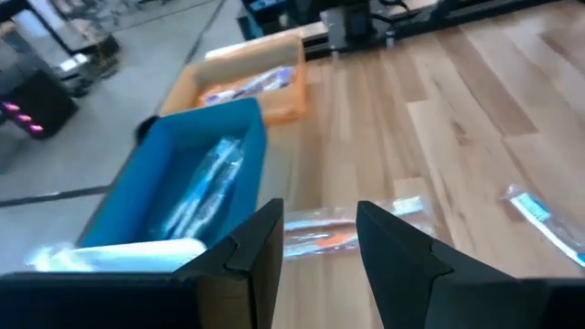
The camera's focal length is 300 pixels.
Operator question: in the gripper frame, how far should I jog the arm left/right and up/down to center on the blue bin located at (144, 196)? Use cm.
left 23.2, down 13.4
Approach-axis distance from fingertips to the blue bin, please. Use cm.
29.8
